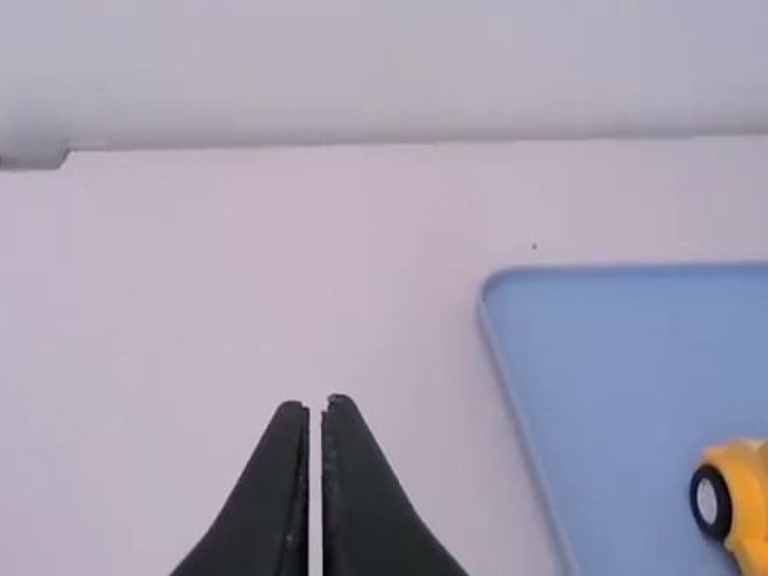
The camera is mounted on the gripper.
Input: What is the depth value of the yellow car (centimetres)? Number only.
Output: 24.8
Input: Report the yellow car's offset above or below the gripper's aim line in the gripper's frame. (in centimetres) Number only. Use signs: + is down.
Output: 13.9
Input: How should I move, left or right, to get my gripper in line with the yellow car?
Output: right
